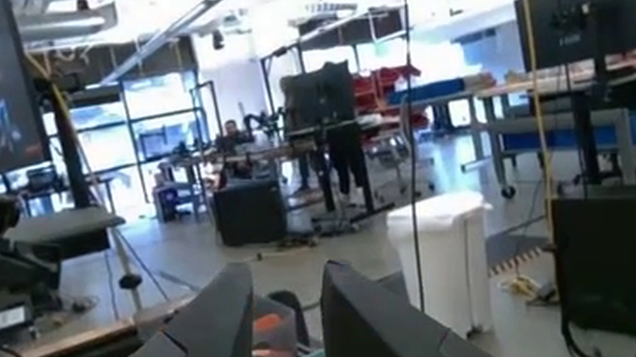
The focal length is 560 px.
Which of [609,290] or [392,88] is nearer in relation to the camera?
[609,290]

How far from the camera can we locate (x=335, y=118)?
5.017 metres

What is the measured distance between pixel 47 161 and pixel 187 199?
4824 mm

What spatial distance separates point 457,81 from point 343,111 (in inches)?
58.61

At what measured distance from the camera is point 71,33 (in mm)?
5283

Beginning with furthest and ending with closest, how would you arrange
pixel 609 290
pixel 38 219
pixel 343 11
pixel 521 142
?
pixel 343 11, pixel 521 142, pixel 609 290, pixel 38 219

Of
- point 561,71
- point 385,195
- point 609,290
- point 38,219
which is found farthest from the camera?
point 385,195

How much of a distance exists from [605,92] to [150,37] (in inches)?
169.51

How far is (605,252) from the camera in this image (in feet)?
7.549

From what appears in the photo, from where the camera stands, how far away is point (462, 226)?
2503mm

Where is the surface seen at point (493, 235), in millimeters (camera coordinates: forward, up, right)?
(3996, -389, 1174)

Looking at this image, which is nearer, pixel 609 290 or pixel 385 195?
pixel 609 290

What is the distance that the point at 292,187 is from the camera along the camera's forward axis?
5.604m

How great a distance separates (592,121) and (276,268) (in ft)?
7.468

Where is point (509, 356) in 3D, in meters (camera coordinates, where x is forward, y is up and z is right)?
(2.365, -0.717, 0.759)

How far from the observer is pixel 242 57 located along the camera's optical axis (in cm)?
592.8

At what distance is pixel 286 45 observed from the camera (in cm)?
589.1

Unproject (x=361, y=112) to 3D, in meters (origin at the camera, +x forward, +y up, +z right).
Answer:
(5.397, 0.618, 0.383)

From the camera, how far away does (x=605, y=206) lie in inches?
89.56

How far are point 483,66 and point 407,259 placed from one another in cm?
408.5

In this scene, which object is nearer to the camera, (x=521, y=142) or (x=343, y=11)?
(x=521, y=142)

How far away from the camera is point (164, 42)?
566.9cm

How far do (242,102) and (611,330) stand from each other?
4.305m
